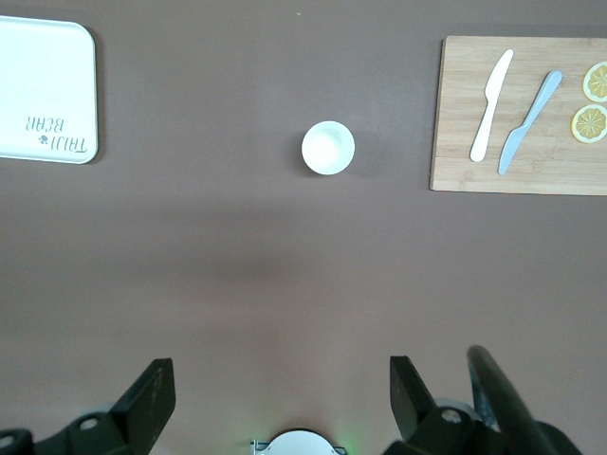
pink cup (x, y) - Can't see any pink cup.
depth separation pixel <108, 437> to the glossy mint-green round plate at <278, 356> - No glossy mint-green round plate visible.
